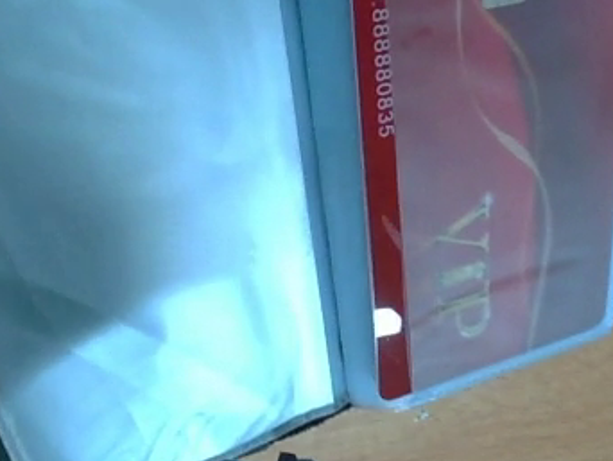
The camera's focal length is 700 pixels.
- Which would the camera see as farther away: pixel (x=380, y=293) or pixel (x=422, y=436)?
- pixel (x=422, y=436)
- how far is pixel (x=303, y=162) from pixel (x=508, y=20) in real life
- roughly 4.0 cm
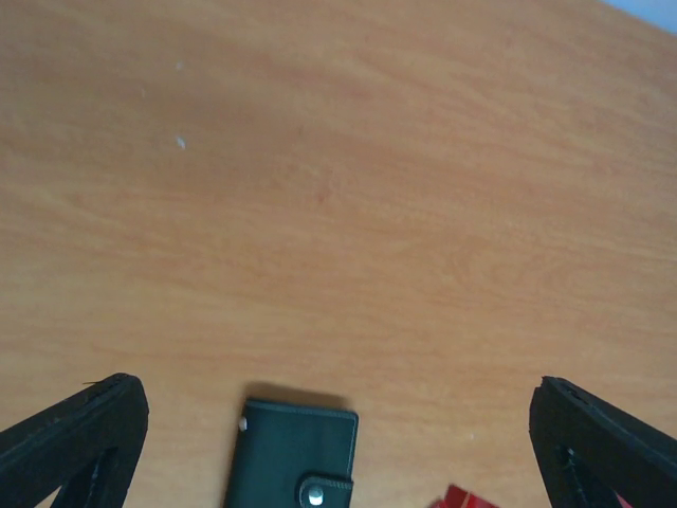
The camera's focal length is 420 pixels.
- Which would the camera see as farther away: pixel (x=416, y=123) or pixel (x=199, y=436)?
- pixel (x=416, y=123)
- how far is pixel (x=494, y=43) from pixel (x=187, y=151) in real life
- roughly 33.0 cm
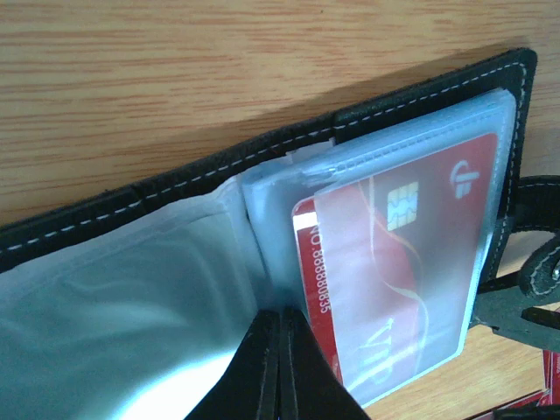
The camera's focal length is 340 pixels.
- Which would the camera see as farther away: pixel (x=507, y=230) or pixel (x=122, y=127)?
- pixel (x=507, y=230)
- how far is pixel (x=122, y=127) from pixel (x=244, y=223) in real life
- roughly 3.0 cm
